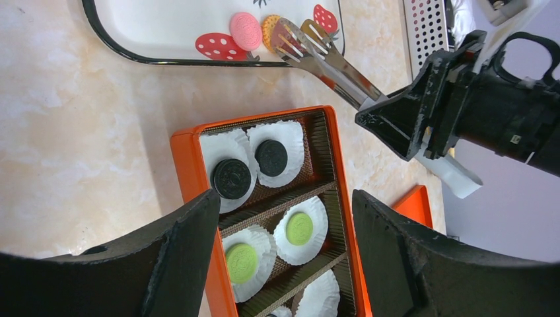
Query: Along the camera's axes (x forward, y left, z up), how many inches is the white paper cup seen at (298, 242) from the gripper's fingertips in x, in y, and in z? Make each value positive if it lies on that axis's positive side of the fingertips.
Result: 9.5, -0.7, -3.8
